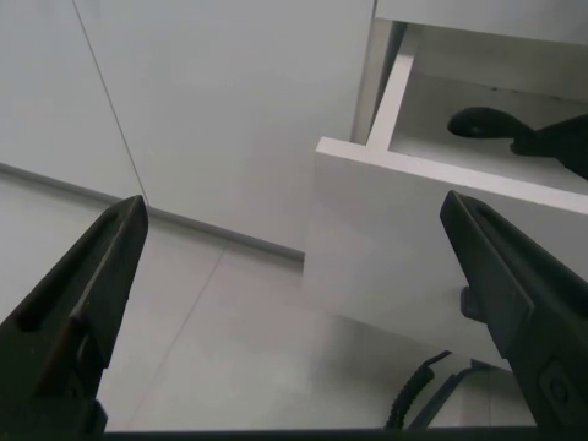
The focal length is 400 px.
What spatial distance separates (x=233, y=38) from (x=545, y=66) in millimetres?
463

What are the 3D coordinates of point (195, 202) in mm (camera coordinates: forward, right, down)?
(730, -183, -33)

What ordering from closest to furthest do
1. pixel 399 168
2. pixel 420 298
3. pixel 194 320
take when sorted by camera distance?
pixel 399 168 < pixel 420 298 < pixel 194 320

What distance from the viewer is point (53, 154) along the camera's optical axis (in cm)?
74.8

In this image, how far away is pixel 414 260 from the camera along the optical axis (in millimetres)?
320

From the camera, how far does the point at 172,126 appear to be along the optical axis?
1.997 ft

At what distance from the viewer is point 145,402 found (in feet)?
2.157

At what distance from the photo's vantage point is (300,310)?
30.50 inches

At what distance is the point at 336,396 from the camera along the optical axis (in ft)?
2.229

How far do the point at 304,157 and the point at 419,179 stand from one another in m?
0.342

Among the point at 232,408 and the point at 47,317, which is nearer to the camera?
the point at 47,317

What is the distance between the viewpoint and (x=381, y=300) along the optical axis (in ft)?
1.250

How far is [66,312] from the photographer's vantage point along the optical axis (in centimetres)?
7.9

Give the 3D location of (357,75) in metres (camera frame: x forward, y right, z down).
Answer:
(0.471, 0.072, -0.168)

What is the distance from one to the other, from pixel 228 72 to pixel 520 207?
0.390m

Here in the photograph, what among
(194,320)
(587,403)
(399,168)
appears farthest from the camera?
(194,320)

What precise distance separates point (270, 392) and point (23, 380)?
0.668 m

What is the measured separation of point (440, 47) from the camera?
63.0cm

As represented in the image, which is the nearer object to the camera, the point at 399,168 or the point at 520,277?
the point at 520,277

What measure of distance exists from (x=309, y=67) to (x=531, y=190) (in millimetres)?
310

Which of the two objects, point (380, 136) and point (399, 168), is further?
point (380, 136)

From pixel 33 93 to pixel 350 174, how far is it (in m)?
0.625

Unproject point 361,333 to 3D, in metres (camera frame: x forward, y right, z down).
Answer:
(0.751, 0.124, 0.210)
